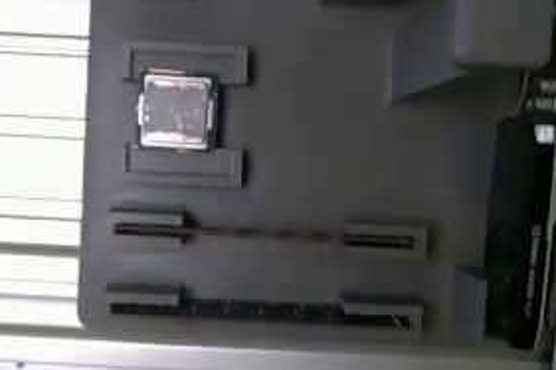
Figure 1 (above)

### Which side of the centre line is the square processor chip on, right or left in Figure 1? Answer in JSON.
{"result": "left"}

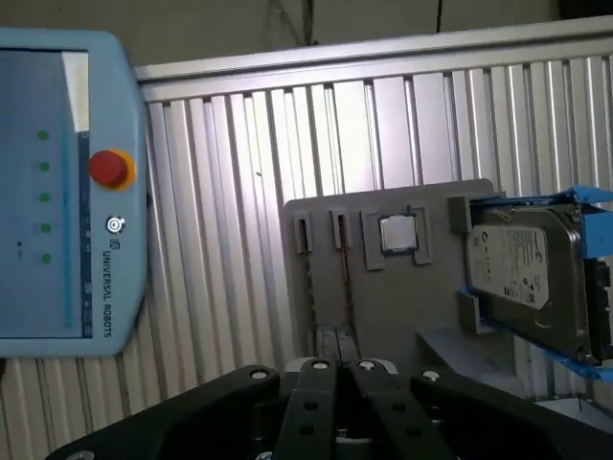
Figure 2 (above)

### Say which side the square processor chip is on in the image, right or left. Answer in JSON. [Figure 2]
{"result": "right"}

